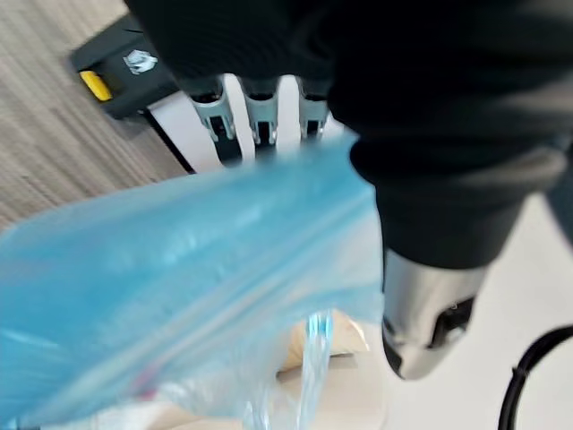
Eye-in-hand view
1. Camera distance of the bag located at [179, 269] (cm)? Use a full sentence.
From the viewpoint of this photo, the bag located at [179, 269] is 17.1cm away.
2. Camera distance of the surface at [462, 299] (cm)? Use a full sentence.
From the viewpoint of this photo, the surface at [462, 299] is 6.4cm away.
3. Camera distance of the surface at [136, 350] (cm)? Use a full sentence.
From the viewpoint of this photo, the surface at [136, 350] is 17.1cm away.
4. Camera distance of the surface at [5, 296] (cm)? Use a full sentence.
From the viewpoint of this photo, the surface at [5, 296] is 15.2cm away.
